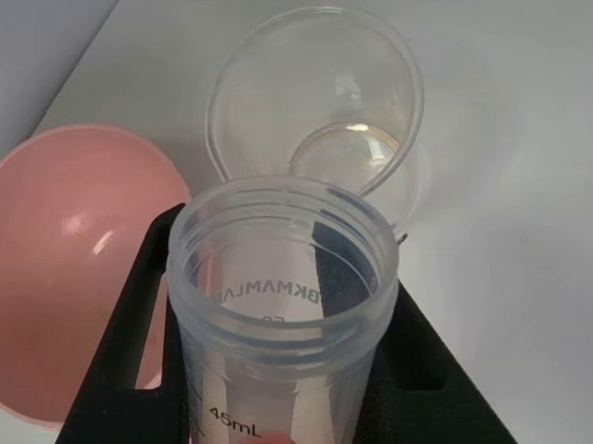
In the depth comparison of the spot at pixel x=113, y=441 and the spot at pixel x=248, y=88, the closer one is the spot at pixel x=113, y=441.
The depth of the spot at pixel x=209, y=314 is 0.07 meters.
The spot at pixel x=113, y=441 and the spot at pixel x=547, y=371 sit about 0.25 meters from each other.
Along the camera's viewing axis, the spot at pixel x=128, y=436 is 0.07 meters out.
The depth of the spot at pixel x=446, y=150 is 0.30 meters.
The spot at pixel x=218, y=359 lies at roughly 0.08 meters from the camera.
